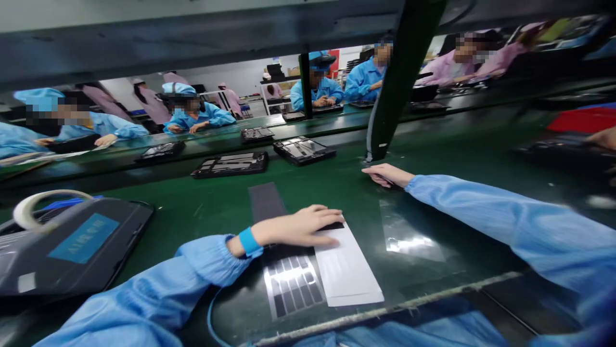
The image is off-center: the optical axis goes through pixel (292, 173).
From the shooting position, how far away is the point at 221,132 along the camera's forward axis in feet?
3.929

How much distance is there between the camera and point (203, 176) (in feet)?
1.658

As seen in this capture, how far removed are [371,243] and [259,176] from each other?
0.356 meters

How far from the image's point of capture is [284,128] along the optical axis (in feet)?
5.254

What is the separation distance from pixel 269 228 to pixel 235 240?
5.3 centimetres

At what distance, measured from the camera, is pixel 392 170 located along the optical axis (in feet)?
1.093

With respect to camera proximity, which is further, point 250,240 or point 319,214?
point 319,214

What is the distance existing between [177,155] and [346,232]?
0.843 metres

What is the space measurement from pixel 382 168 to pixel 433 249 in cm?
20.7

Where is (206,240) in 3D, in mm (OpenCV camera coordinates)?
(-123, 127, 215)

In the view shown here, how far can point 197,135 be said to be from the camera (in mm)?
1132

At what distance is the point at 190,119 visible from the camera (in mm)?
1195

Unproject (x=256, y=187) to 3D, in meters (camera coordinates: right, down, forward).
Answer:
(-0.101, 0.049, 0.425)

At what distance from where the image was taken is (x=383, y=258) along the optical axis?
23.7 centimetres

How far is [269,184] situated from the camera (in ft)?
1.409

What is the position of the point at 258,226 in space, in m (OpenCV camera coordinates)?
(-0.051, 0.106, 0.228)

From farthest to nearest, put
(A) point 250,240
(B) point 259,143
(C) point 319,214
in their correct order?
(B) point 259,143 > (C) point 319,214 > (A) point 250,240

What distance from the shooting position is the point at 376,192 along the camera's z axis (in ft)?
1.156

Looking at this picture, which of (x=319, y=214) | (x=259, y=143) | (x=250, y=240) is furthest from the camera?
(x=259, y=143)

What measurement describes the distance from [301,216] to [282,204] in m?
0.114

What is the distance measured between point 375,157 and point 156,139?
5.651 feet

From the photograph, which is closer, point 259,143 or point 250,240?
point 250,240
